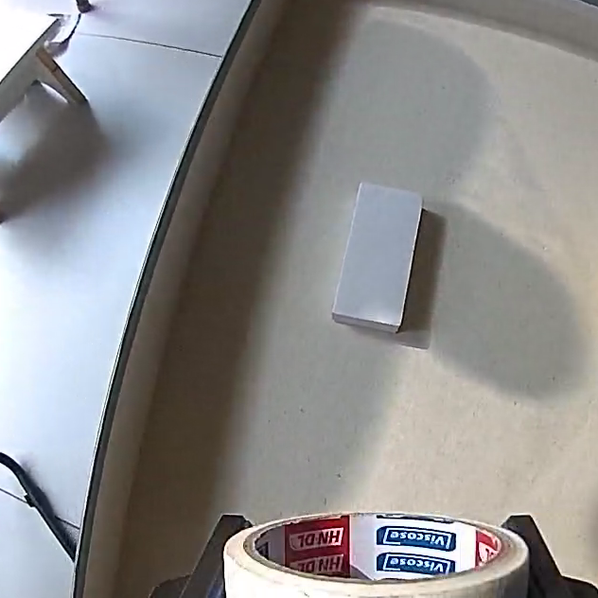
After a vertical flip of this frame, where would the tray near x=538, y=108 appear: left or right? right
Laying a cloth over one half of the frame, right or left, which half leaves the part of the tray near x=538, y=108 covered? right
